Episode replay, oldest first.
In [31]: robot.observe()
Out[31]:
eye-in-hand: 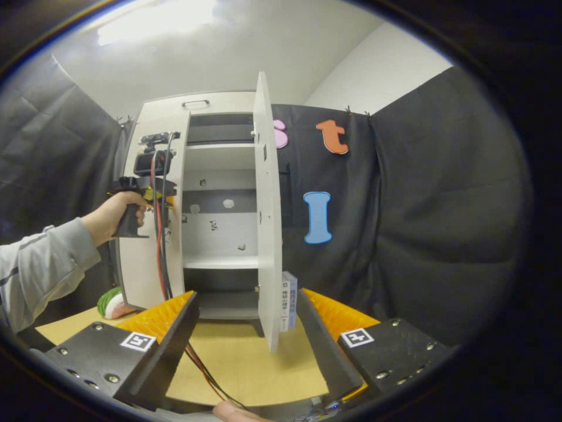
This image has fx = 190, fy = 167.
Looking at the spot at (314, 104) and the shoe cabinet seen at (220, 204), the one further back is the spot at (314, 104).
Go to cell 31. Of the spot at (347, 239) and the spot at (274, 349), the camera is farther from the spot at (347, 239).
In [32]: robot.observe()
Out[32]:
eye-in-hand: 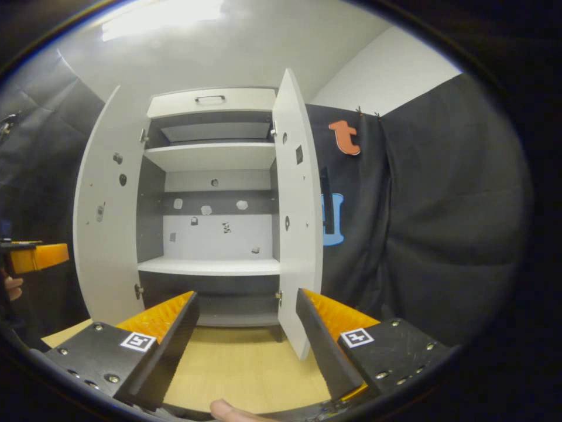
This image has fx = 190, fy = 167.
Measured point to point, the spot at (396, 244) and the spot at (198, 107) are 1261 millimeters apart.
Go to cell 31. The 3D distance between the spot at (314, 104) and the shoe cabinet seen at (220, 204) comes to 2073 millimeters.
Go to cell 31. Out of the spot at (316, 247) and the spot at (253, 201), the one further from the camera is the spot at (316, 247).
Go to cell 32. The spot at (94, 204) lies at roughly 256 millimeters from the camera.
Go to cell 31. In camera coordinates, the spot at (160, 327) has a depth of 73 millimeters.
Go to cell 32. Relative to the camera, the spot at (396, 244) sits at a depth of 973 millimeters.
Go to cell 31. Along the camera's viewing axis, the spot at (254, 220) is 867 millimeters out.
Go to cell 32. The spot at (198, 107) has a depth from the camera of 541 millimeters.
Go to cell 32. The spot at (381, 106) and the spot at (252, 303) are 1695 millimeters apart.
